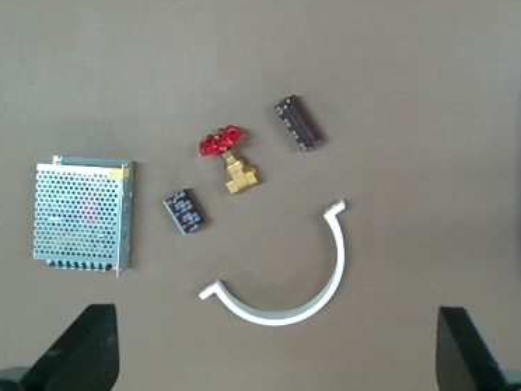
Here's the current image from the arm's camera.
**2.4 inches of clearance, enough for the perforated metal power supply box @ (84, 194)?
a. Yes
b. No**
b

